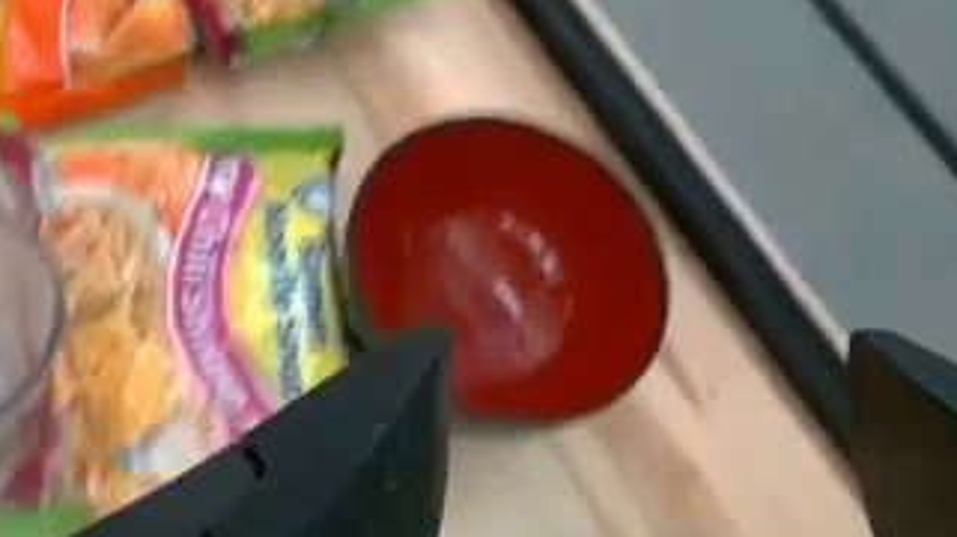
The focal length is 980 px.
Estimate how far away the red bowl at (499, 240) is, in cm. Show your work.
Real size ≈ 11.3 cm
Opposite edges: (383, 157), (638, 378)
Size in pixels = sqrt((638 - 383)^2 + (378 - 157)^2) = 337 px
Distance = focal length * real size / size in pixels = 980 * 11.3 / 337 = 32.9 cm
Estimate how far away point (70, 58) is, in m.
0.344
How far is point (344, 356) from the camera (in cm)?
31.6
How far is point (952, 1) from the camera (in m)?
2.252
